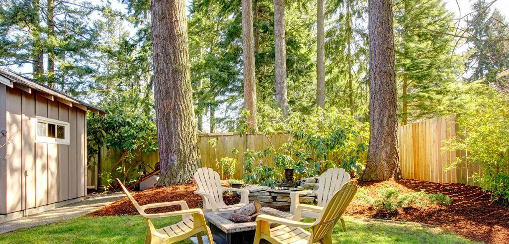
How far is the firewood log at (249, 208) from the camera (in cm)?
345.3
